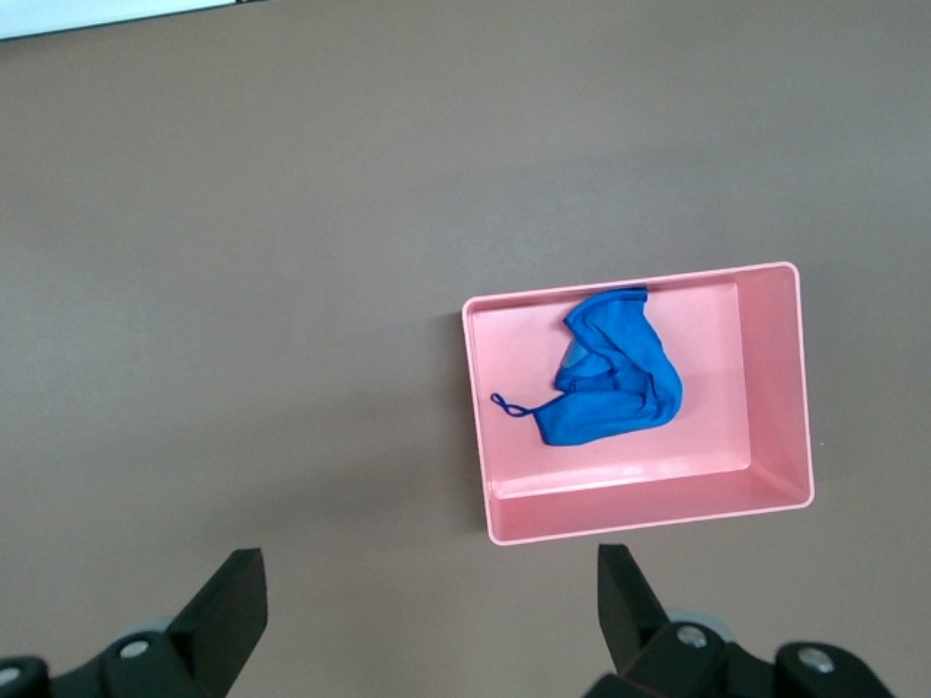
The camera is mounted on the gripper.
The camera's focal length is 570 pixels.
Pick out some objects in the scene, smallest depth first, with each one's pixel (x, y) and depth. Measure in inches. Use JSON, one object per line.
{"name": "blue fabric pouch", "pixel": [616, 377], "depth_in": 24.0}
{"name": "pink plastic bin", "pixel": [738, 445], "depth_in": 25.4}

